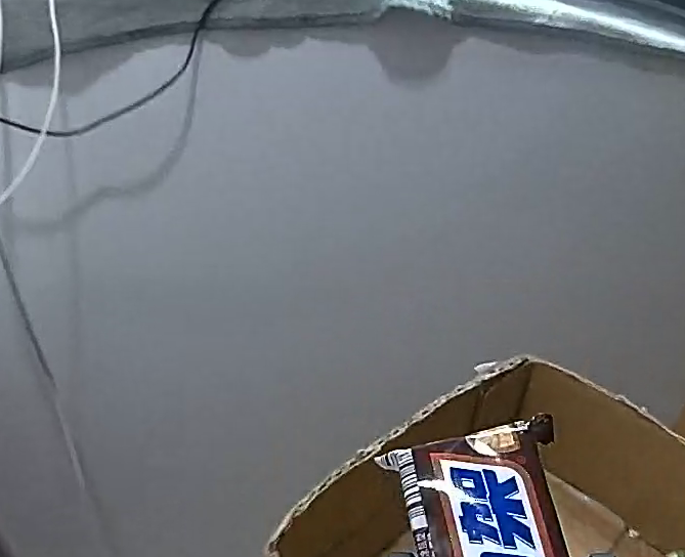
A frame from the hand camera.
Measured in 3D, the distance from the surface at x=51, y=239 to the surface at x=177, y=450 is 28.6 cm.
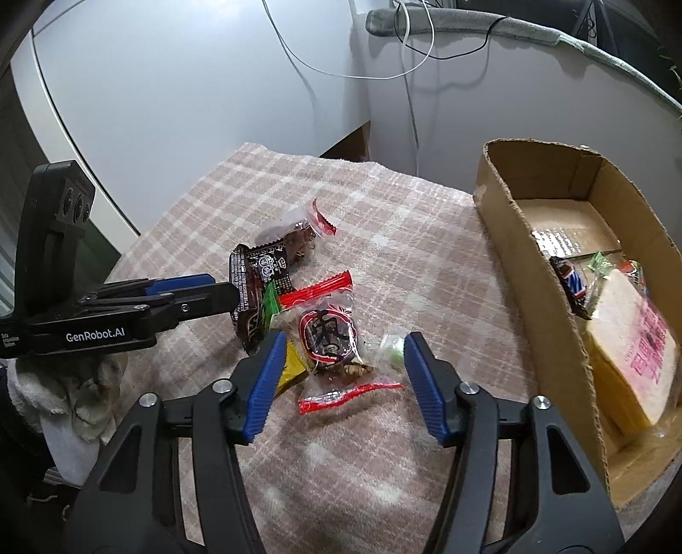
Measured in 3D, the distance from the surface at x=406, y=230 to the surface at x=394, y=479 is 17.9 cm.
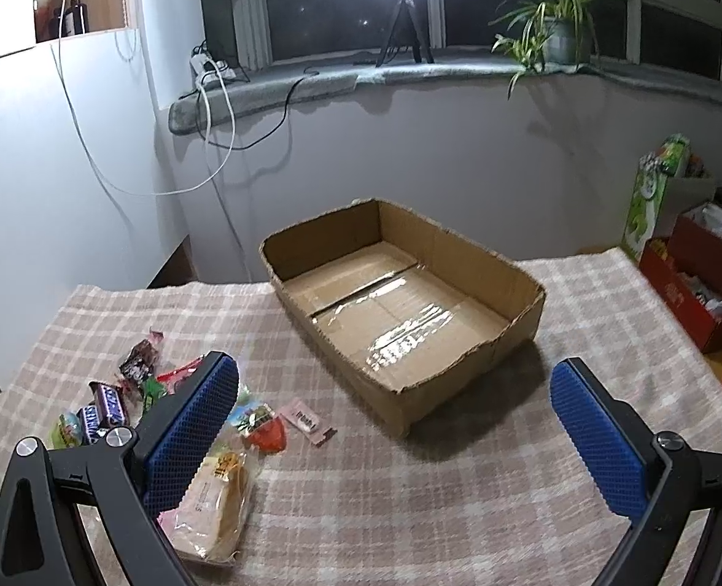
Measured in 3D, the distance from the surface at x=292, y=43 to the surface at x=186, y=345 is 134.2 cm.
